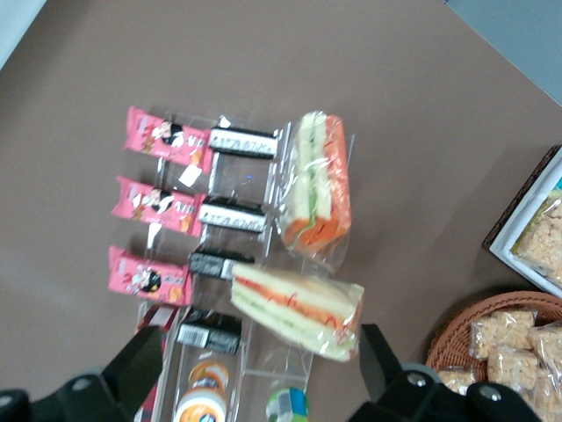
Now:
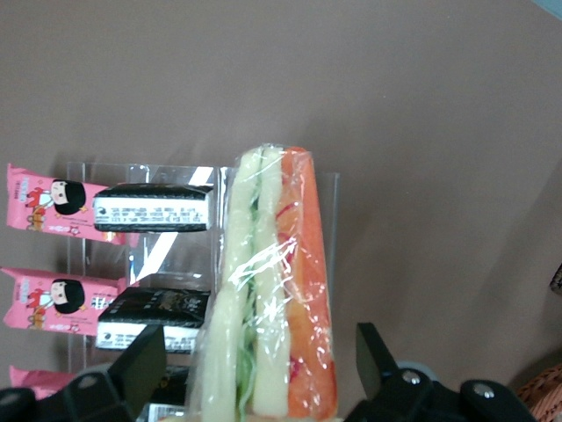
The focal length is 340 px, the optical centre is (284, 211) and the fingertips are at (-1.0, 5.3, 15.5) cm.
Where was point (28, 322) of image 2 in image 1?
[132, 214]
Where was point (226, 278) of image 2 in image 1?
[301, 169]
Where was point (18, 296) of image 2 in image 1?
[128, 195]
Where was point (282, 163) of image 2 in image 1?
[326, 121]
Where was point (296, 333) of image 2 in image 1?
[334, 196]
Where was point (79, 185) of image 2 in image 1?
[178, 126]
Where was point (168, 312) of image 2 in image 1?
[241, 206]
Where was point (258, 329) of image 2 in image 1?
[318, 188]
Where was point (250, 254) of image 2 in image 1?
[311, 162]
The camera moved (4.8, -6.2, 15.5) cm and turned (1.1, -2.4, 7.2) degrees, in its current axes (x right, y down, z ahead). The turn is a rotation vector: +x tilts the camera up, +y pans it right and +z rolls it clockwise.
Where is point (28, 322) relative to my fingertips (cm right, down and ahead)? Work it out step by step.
Same point in image 1: (132, 214)
Lens distortion: small
Without the rotation = (132, 214) rotated by (-1.1, 2.4, -7.2) degrees = (151, 238)
Shift in x = 151 − 28 = 123 px
Pixels from centre = 151 − 284 = -133 px
Depth = (focal length × move right − pixels from centre × move ahead) / shift = (340 × 4.8 − (-133) × 15.5) / 123 = (1632 − (-2061.5)) / 123 = 3693.5 / 123 = 30.0 cm
Right of the camera ≈ -23.0 cm
Down from the camera ≈ 9.9 cm
From the fingertips = (right, down, depth) − fingertips = (-23.0, 9.9, 30.0) − (-1.0, 5.3, 15.5) = (-22.0, 4.6, 14.5) cm
Between the fingers? no
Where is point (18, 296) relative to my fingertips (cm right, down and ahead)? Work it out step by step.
Same point in image 1: (128, 195)
Lens distortion: small
Without the rotation = (128, 195) rotated by (-1.1, 2.4, -7.2) degrees = (145, 220)
Shift in x = 145 − 18 = 127 px
Pixels from centre = 145 − 284 = -139 px
Depth = (focal length × move right − pixels from centre × move ahead) / shift = (340 × 4.8 − (-139) × 15.5) / 127 = (1632 − (-2154.5)) / 127 = 3786.5 / 127 = 29.8 cm
Right of the camera ≈ -23.7 cm
Down from the camera ≈ 7.6 cm
From the fingertips = (right, down, depth) − fingertips = (-23.7, 7.6, 29.8) − (-1.0, 5.3, 15.5) = (-22.7, 2.3, 14.3) cm
Between the fingers? no
